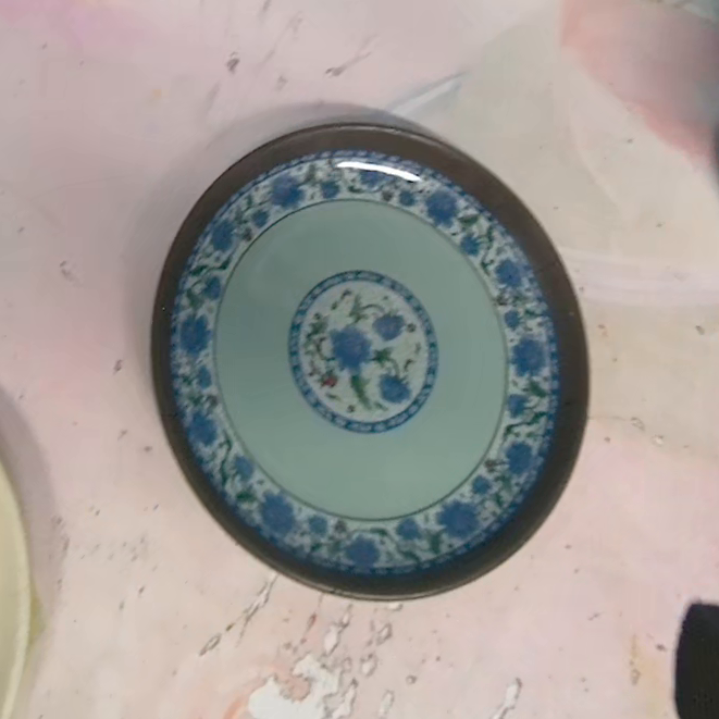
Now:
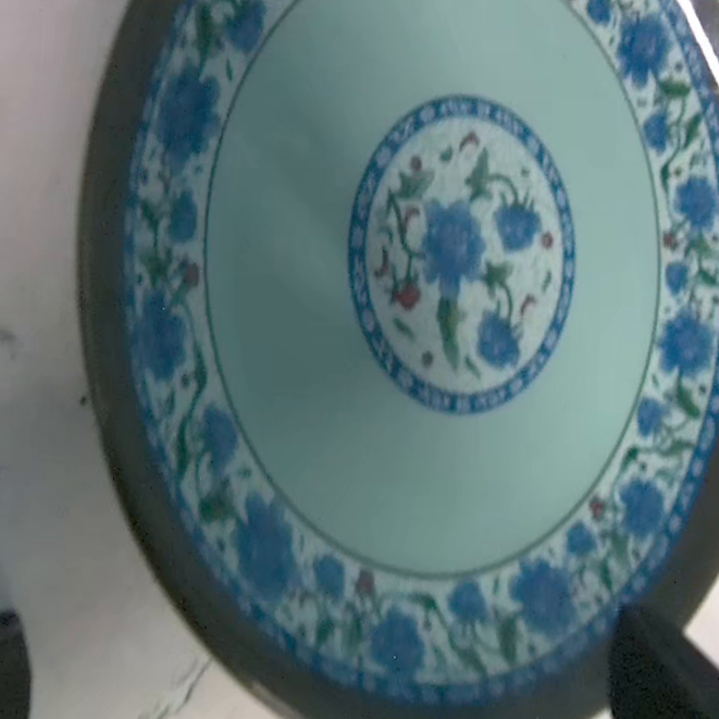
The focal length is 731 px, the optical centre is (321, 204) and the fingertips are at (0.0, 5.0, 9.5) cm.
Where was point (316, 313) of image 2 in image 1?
[282, 401]
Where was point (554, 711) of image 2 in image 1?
[463, 573]
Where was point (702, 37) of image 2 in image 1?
[470, 190]
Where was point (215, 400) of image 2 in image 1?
[238, 452]
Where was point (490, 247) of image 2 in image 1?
[374, 342]
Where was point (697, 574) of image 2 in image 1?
[558, 486]
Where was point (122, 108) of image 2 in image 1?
[161, 343]
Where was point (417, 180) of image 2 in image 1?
[320, 323]
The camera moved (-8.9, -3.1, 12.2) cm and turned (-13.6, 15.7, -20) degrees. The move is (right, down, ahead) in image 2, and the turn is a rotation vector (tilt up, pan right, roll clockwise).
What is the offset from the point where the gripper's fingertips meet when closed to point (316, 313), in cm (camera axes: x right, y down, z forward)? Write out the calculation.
Match in image 1: (282, 401)
Lens distortion: small
Without the rotation = (282, 401) rotated by (13.6, -15.7, 20) degrees = (42, 170)
Disparity in x = 42 - 316 = -274 px
Pixels from centre = 42 - 321 = -279 px
Depth = (focal length * move right - pixels from centre * move ahead) / disparity = (731 * (-8.9) - (-279) * 12.2) / (-274) = (-6505.9 - (-3403.8)) / (-274) = -3102.1 / (-274) = 11.3 cm
Right of the camera = (x - centre x) * depth / focal length = (316 - 321) * 11.3 / 731 = -0.1 cm
Down from the camera = (y - centre y) * depth / focal length = (313 - 204) * 11.3 / 731 = 1.7 cm
Offset = (right, down, depth) - fingertips = (-0.1, 1.7, 11.3) - (0.0, 5.0, 9.5) = (-0.1, -3.3, 1.8) cm
Between the fingers? no
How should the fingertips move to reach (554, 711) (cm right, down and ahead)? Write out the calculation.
Match in image 1: (463, 573)
Lens distortion: small
Without the rotation = (463, 573) rotated by (13.6, -15.7, 20) degrees = (165, 369)
Disparity in x = 165 - 554 = -389 px
Pixels from centre = 165 - 321 = -156 px
Depth = (focal length * move right - pixels from centre * move ahead) / disparity = (731 * (-8.9) - (-156) * 12.2) / (-389) = (-6505.9 - (-1903.2)) / (-389) = -4602.7 / (-389) = 11.8 cm
Right of the camera ~ 3.8 cm
Down from the camera ~ 7.6 cm
Offset = (right, down, depth) - fingertips = (3.8, 7.6, 11.8) - (0.0, 5.0, 9.5) = (3.8, 2.6, 2.3) cm
Between the fingers? no
